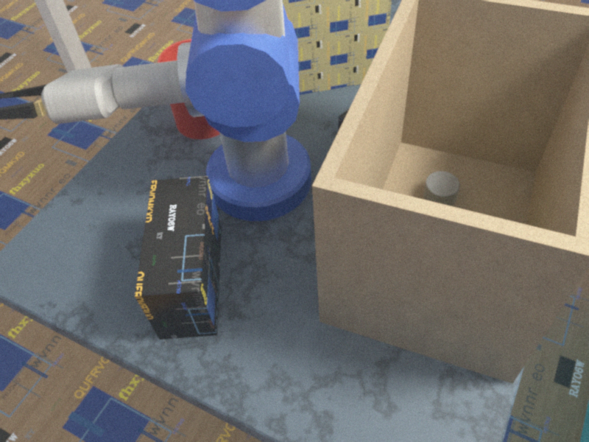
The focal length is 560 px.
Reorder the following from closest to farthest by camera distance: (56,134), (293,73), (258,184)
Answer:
1. (293,73)
2. (258,184)
3. (56,134)

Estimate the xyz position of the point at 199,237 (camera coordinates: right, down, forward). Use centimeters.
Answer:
(-9.6, 1.7, 55.8)

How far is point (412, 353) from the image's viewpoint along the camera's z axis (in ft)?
1.861

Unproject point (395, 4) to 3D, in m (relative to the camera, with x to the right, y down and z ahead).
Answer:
(0.174, -0.372, 0.957)

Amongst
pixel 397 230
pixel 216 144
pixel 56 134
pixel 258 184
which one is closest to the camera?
pixel 397 230

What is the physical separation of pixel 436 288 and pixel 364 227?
0.086 metres

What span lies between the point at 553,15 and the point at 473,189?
220mm

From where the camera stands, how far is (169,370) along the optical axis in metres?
0.572

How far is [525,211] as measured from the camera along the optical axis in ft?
2.182

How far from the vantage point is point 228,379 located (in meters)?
0.562

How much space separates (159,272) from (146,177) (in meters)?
0.243

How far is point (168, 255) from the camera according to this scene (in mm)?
547

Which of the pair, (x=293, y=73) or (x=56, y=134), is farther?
(x=56, y=134)

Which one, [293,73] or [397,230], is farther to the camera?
[293,73]

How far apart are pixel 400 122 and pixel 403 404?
339mm

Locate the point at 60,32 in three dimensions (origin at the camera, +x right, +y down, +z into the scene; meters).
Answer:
(-0.750, -0.606, 1.785)

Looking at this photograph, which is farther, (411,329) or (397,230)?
(411,329)

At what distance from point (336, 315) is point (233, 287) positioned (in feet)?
0.423

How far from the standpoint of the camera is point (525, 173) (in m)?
0.702

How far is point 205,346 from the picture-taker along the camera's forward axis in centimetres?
58.6

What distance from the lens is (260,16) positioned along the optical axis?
0.501m

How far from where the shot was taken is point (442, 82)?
2.140 feet

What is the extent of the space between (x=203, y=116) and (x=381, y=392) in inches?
16.70
